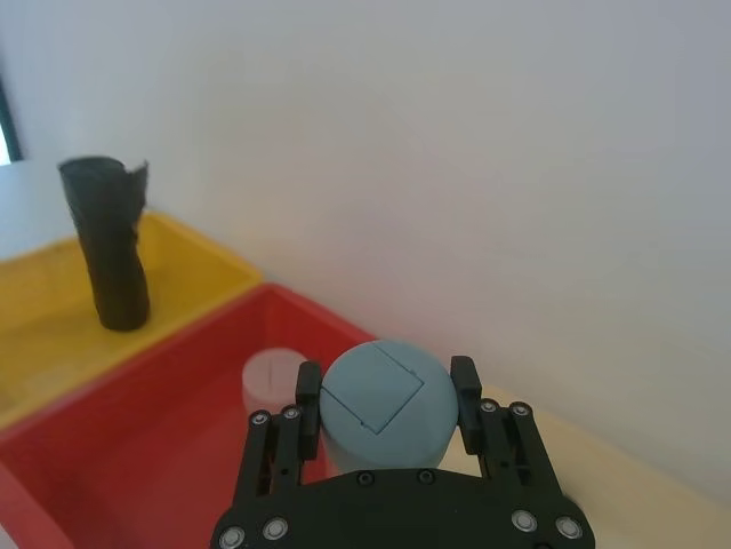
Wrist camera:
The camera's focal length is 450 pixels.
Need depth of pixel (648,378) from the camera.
about 34.8 centimeters
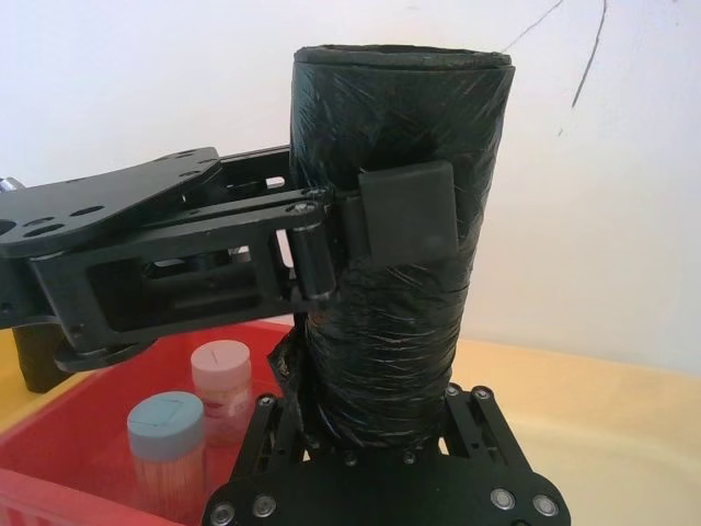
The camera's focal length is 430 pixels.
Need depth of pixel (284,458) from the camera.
about 12.1 centimeters
